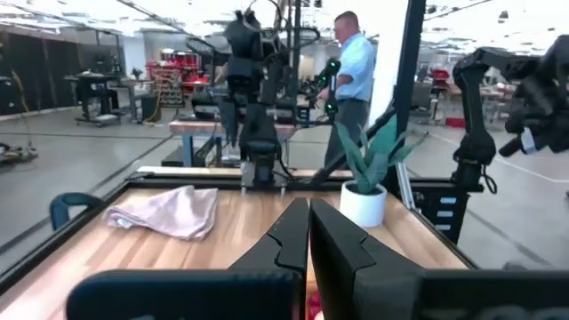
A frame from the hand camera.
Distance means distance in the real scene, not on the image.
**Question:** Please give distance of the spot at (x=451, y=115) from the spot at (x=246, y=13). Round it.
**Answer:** The direct distance between the spot at (x=451, y=115) and the spot at (x=246, y=13) works out to 4.7 meters.

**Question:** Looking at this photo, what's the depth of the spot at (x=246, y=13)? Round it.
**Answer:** Judging by eye, the spot at (x=246, y=13) is 0.5 meters from the camera.

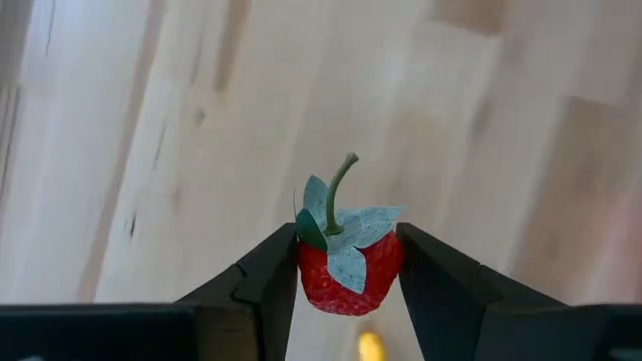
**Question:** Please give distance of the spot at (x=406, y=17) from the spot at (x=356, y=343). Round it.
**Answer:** The direct distance between the spot at (x=406, y=17) and the spot at (x=356, y=343) works out to 0.2 meters.

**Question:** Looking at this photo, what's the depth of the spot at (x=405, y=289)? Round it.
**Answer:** Judging by eye, the spot at (x=405, y=289) is 0.1 meters from the camera.

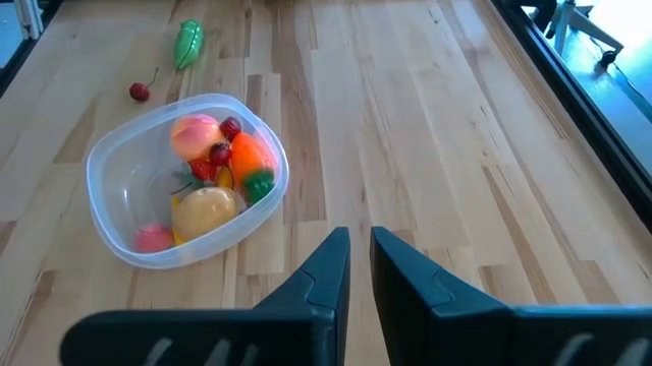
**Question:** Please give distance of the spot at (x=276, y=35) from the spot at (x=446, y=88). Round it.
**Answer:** The direct distance between the spot at (x=276, y=35) and the spot at (x=446, y=88) works out to 0.3 meters.

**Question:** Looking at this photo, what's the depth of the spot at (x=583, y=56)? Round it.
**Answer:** Judging by eye, the spot at (x=583, y=56) is 1.5 meters from the camera.

